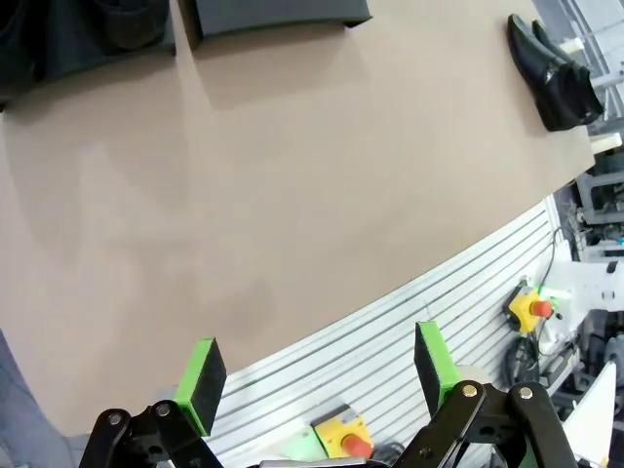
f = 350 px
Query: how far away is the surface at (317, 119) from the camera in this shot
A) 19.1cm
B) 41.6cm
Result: B
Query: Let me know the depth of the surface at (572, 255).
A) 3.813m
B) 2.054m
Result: B
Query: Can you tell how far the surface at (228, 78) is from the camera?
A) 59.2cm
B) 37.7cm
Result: B
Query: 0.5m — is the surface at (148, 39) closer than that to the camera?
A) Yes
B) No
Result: A
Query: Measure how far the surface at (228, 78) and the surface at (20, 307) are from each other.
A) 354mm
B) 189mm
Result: A
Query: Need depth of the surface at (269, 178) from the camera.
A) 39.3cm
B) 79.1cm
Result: A
